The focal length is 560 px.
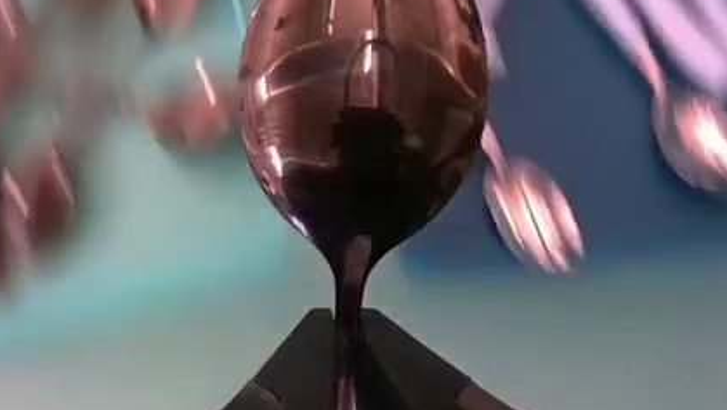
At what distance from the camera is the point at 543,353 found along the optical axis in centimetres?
22.8

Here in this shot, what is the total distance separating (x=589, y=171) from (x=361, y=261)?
0.605ft

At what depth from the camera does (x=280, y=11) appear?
95mm

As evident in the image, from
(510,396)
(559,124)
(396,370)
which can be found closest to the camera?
(396,370)

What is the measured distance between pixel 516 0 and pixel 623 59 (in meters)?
0.05

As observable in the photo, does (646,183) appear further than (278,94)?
Yes

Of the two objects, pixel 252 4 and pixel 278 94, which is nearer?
pixel 278 94

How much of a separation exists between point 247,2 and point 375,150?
0.22 metres

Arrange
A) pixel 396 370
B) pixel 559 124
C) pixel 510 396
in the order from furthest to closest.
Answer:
pixel 559 124 → pixel 510 396 → pixel 396 370

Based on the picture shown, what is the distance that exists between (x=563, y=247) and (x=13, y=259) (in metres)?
0.24

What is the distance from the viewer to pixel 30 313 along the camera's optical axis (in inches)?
9.07

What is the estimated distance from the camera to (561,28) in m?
0.27

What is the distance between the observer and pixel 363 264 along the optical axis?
0.307 ft

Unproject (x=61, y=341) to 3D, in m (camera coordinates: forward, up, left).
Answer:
(0.227, -0.059, 0.131)

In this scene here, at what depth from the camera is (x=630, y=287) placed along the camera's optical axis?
0.23 m

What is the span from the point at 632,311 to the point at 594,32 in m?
0.12

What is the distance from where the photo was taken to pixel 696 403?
0.730 feet

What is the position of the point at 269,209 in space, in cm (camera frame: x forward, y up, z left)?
(24.6, -0.2, 4.2)

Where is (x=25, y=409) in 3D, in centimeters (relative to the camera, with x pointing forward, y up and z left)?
(21.8, -8.7, 14.4)

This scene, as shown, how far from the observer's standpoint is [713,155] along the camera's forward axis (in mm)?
245

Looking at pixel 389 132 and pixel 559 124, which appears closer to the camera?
pixel 389 132

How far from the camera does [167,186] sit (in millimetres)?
248

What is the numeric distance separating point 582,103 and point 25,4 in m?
0.28
